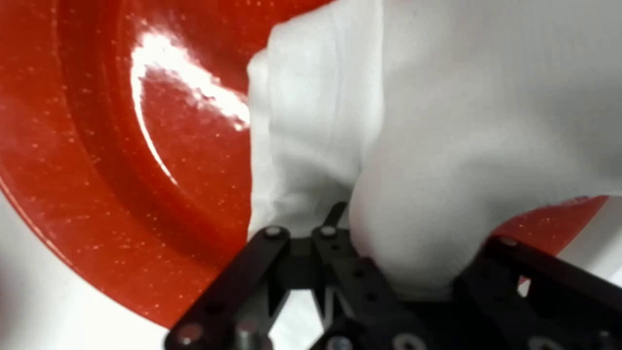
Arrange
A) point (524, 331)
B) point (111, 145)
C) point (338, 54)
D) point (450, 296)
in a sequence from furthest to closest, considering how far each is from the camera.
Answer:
point (111, 145) → point (338, 54) → point (450, 296) → point (524, 331)

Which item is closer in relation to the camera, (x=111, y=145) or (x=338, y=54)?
(x=338, y=54)

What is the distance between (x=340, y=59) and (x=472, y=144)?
0.06m

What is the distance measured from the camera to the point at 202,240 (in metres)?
0.18

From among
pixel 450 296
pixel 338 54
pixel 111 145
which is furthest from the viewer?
pixel 111 145

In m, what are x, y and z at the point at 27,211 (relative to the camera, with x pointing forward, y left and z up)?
(0.157, 0.125, -0.015)

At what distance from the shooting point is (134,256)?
17.4cm

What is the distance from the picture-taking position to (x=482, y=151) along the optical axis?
0.301 ft

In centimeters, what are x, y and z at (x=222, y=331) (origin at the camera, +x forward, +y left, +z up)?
(8.2, 2.1, -3.6)

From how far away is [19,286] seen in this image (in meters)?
0.19

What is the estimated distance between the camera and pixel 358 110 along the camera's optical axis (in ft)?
0.43

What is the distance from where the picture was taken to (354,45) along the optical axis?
128mm

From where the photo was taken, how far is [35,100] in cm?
14.8

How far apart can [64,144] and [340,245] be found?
0.13 metres

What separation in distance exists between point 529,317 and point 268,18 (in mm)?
138

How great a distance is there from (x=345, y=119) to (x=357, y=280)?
64 mm

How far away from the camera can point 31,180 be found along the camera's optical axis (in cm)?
15.5

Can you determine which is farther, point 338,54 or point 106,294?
point 106,294

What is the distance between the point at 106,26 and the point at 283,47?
0.252ft

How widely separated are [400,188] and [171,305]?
14.1 centimetres

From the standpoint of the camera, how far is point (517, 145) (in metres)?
0.09

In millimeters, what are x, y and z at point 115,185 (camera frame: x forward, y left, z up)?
(168, 93, -4)

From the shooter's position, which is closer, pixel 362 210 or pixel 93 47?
pixel 362 210
